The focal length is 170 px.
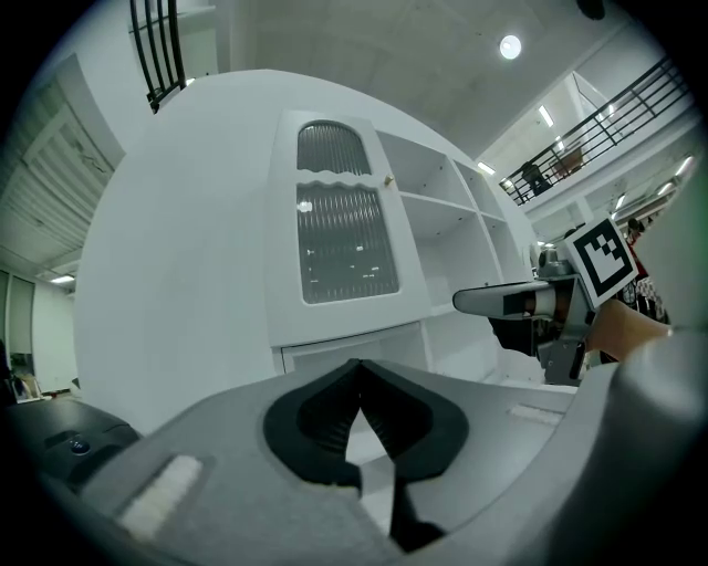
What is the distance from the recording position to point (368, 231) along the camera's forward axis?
1.087ft

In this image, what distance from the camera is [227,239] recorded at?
465mm

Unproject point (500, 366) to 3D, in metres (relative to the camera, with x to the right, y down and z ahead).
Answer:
(0.820, 0.493, 0.702)

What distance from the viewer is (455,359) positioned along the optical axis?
2.023ft

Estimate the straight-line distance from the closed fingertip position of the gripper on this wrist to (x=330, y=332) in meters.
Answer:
0.153

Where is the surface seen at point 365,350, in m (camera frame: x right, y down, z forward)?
(0.033, 0.230, 0.510)

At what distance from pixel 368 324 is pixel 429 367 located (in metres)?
0.180

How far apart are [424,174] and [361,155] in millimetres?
475

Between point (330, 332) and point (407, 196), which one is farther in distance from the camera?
point (407, 196)

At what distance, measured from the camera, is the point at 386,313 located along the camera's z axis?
0.288 metres

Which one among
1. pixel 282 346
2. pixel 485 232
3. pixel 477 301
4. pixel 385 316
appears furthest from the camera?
pixel 485 232

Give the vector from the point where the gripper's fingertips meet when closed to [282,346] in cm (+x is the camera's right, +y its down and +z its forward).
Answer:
(-11.8, 4.9, 12.2)

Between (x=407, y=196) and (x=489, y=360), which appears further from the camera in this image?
(x=489, y=360)

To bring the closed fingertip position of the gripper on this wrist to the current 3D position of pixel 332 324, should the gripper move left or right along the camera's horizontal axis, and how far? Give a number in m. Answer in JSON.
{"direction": "left", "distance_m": 0.044}

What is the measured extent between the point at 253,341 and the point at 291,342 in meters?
0.291

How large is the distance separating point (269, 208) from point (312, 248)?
0.365ft

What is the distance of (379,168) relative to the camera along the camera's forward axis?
381mm

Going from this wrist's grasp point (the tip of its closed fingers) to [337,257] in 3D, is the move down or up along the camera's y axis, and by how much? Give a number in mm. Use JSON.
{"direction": "up", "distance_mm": 94}

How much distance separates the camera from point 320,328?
25.0cm

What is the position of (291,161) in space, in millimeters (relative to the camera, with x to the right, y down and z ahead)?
(-141, -261, 312)

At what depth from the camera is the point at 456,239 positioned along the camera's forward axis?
0.626 meters

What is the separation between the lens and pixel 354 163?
36.8 cm

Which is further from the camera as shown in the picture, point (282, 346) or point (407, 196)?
point (407, 196)

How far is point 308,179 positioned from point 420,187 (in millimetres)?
686

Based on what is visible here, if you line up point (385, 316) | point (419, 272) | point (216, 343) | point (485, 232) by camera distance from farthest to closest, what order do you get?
point (485, 232)
point (216, 343)
point (419, 272)
point (385, 316)

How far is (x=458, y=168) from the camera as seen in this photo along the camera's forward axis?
641 mm

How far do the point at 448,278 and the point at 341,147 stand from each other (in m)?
0.650
